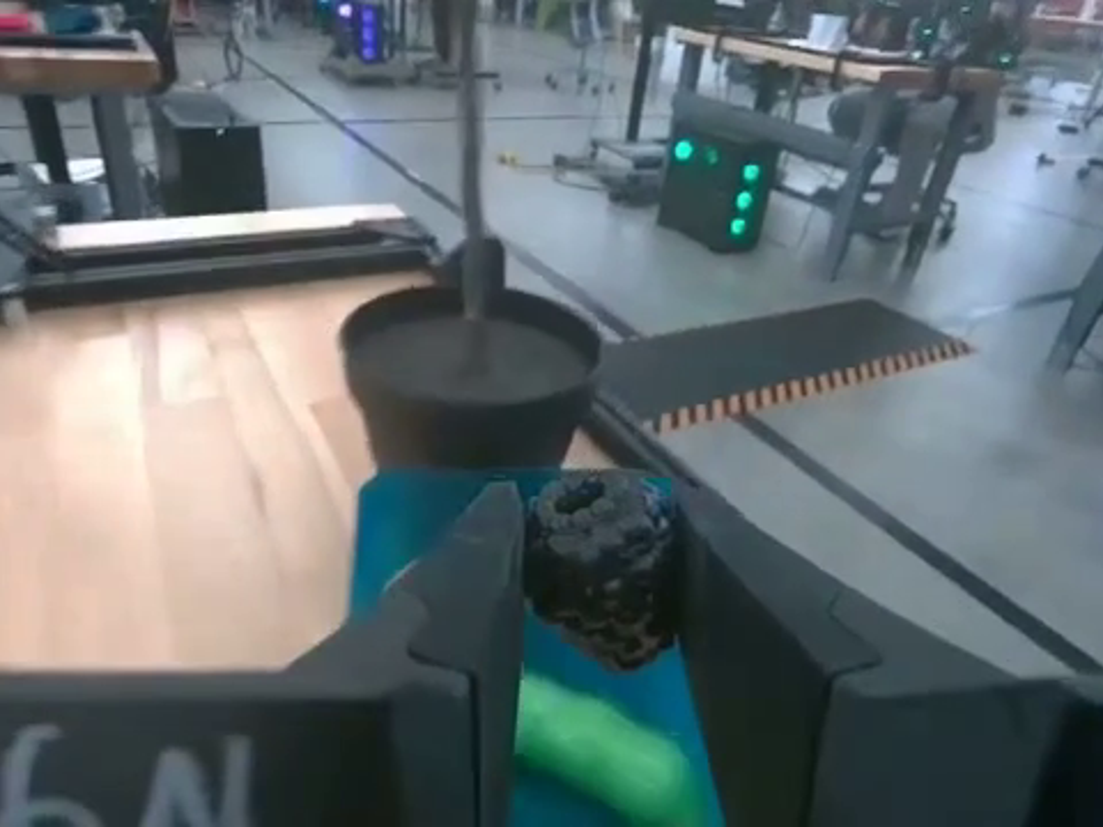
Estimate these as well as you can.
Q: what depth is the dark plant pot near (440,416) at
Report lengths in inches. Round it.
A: about 12in
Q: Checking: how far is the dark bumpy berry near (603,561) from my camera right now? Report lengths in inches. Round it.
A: about 4in
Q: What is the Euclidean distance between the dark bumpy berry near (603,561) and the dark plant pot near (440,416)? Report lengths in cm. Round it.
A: about 21cm
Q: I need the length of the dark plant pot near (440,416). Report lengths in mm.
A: about 110mm
